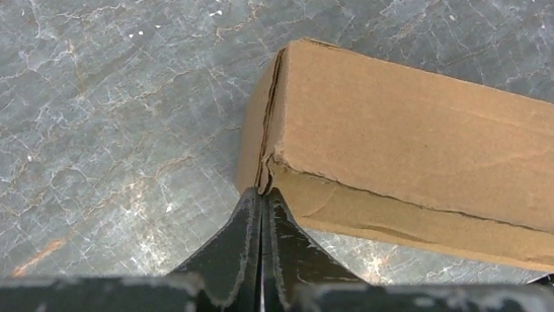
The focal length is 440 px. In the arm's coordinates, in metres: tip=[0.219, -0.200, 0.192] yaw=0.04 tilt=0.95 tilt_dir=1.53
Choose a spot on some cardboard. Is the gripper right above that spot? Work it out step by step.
Cardboard: pixel (417, 159)
Spot straight below the gripper: (240, 182)
Gap right in the image ≈ 0.050 m
Gap up in the image ≈ 0.012 m
Image right, in the arm's axes = (cos(yaw), sin(yaw)) = (cos(0.04), sin(0.04)) = (0.999, 0.040)
Image up, in the arm's axes = (-sin(yaw), cos(yaw)) = (-0.040, 0.999)
Move = gap right × image right + gap up × image up = 0.050 × (0.999, 0.040) + 0.012 × (-0.040, 0.999) = (0.049, 0.014) m
Target = tip + move = (0.219, -0.200) + (0.049, 0.014) = (0.268, -0.186) m
Distance to move = √(0.049² + 0.014²) = 0.051 m
Lined up (within 0.02 m)? 0.051 ≥ 0.02, so no
